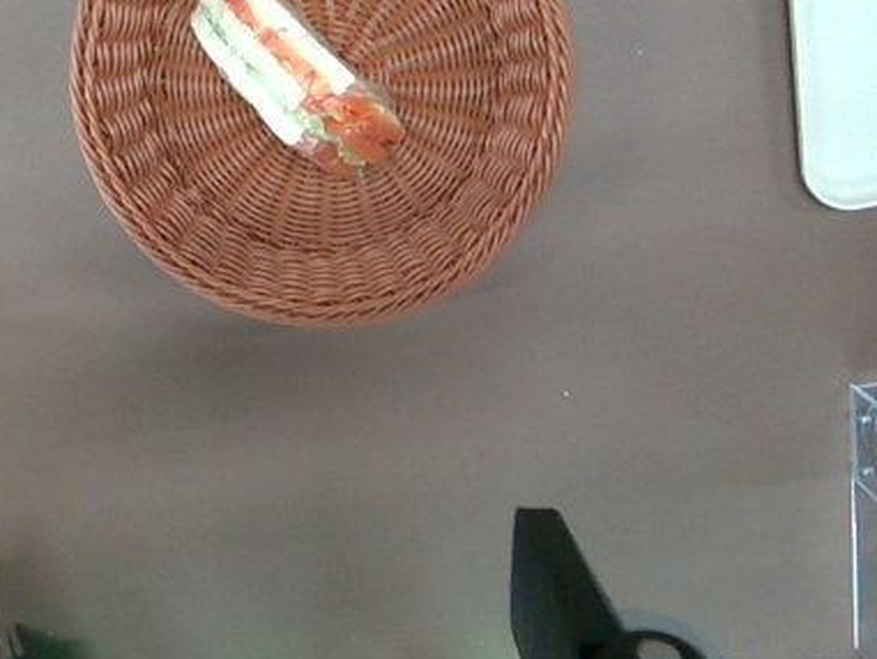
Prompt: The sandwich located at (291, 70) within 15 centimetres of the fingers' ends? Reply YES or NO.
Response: NO

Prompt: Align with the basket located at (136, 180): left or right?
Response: left

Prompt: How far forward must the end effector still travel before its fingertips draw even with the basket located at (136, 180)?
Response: 39.7 centimetres

